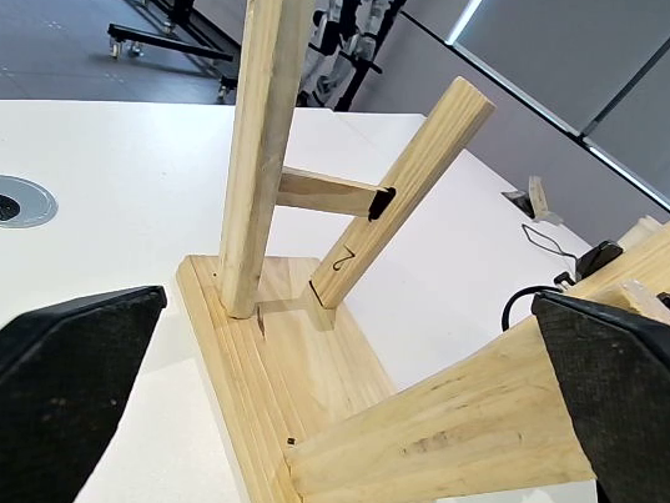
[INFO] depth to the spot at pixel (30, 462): 6.1 cm
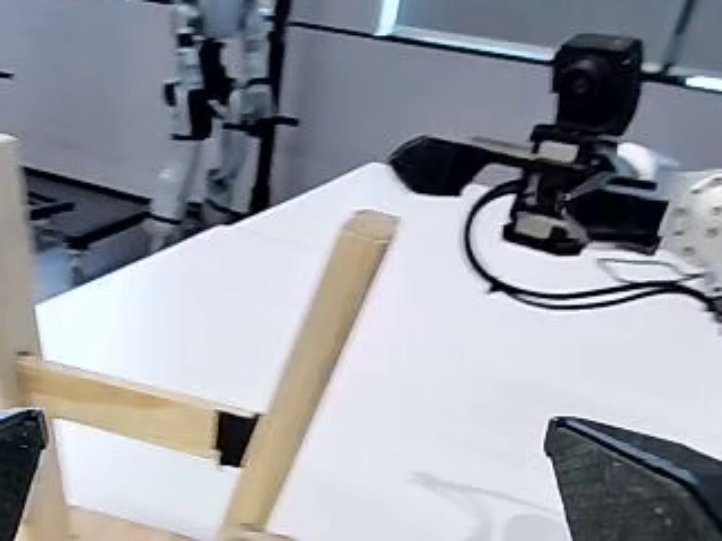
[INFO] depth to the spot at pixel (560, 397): 64.6 cm
